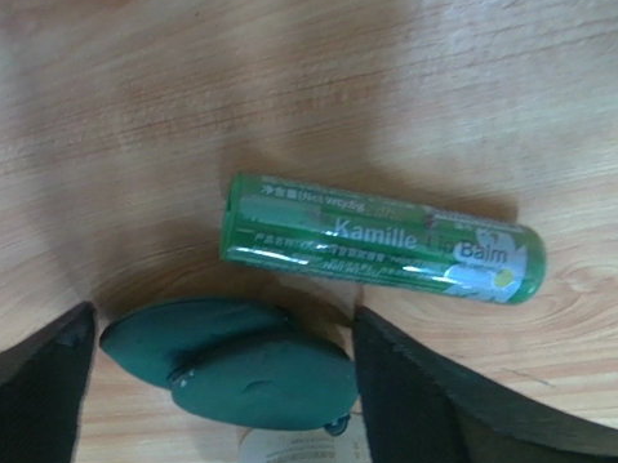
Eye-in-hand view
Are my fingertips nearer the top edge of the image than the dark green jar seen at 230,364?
yes
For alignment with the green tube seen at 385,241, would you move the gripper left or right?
right
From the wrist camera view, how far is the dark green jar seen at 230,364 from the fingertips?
1.4 centimetres
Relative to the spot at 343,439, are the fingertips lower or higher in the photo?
higher
